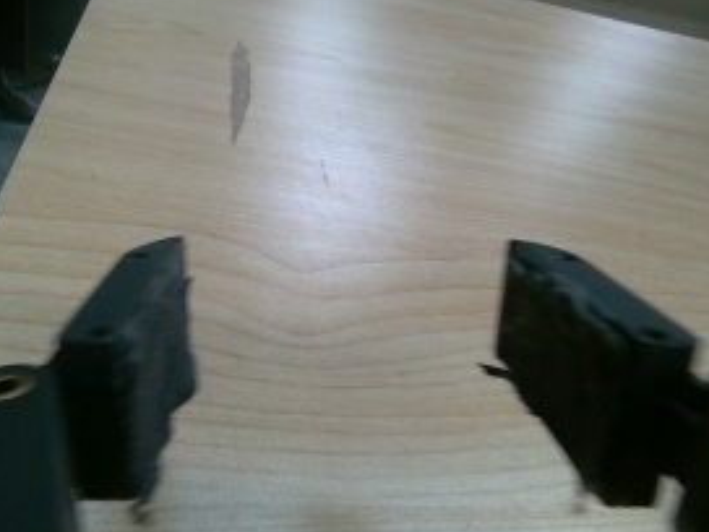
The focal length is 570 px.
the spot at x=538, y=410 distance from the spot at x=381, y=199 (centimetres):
12.8
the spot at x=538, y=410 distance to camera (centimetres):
9.7
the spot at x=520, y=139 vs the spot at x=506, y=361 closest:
spot at x=506, y=361
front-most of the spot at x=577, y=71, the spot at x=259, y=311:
spot at x=259, y=311
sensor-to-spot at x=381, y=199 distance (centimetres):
21.3
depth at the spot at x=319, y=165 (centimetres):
21.6
